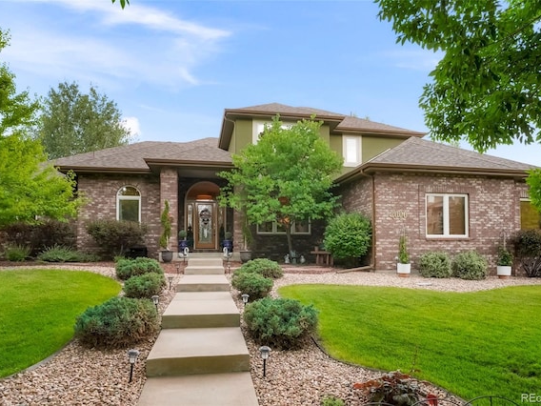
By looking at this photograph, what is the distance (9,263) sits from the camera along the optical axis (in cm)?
1177

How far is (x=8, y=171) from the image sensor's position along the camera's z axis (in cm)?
824

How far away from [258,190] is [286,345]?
8960 mm

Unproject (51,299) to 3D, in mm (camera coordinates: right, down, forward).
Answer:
(-3937, 1742, 6883)

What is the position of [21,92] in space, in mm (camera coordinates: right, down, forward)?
(-5571, -2463, 8562)

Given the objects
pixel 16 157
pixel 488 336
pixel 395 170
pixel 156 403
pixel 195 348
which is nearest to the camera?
pixel 156 403

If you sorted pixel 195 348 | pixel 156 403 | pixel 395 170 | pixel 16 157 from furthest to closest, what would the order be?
pixel 395 170 → pixel 16 157 → pixel 195 348 → pixel 156 403

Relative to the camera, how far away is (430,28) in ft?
12.8

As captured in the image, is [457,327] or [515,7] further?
[457,327]

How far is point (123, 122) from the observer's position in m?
32.7

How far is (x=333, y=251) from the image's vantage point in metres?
12.2

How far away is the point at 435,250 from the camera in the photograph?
12.1 meters

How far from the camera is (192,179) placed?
15922 millimetres

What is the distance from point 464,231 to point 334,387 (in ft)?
34.5

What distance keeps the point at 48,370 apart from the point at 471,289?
8886mm

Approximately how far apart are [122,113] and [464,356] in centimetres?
3318

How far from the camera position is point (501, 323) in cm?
587

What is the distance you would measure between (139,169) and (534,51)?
13.0 meters

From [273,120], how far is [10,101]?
815 centimetres

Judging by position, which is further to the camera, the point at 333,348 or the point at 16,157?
the point at 16,157

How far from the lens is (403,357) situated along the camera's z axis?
4.39m

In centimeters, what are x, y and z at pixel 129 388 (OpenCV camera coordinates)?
(-140, 183, 376)

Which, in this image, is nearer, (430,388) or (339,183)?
(430,388)
